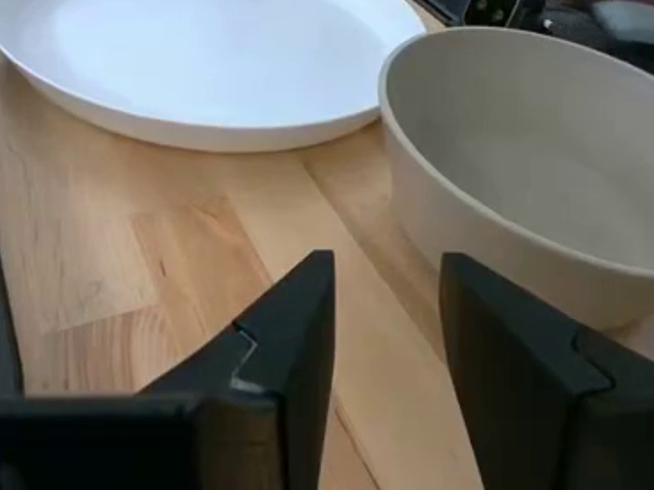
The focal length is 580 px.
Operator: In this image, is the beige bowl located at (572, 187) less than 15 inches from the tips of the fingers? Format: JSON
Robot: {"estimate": true}
